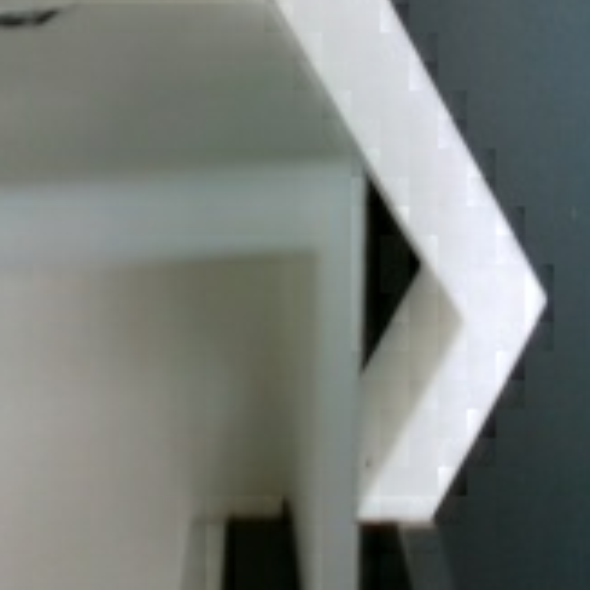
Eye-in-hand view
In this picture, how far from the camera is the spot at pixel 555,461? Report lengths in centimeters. roughly 22.8 centimeters
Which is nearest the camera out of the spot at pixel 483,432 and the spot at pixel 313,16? the spot at pixel 313,16
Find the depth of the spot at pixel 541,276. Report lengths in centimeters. roughly 21.0 centimeters
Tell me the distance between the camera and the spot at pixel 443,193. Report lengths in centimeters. roughly 16.2 centimeters
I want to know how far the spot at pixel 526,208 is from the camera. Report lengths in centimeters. roughly 20.3 centimeters
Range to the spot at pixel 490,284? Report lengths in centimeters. roughly 17.1 centimeters
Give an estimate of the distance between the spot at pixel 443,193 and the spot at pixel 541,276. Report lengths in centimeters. roughly 6.8 centimeters
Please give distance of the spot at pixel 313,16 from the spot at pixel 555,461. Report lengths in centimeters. roughly 14.8 centimeters
